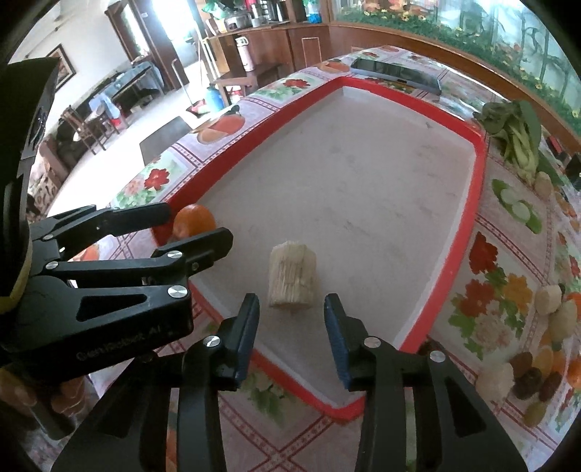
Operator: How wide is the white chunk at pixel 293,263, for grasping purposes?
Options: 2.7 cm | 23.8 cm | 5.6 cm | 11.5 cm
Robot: 2.7 cm
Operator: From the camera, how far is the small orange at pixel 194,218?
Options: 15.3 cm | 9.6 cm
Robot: 15.3 cm
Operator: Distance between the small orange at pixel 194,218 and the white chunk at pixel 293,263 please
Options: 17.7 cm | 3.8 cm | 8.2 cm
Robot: 8.2 cm
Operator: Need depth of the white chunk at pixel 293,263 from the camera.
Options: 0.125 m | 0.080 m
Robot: 0.125 m
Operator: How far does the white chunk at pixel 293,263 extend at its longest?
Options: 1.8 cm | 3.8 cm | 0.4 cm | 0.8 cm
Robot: 3.8 cm
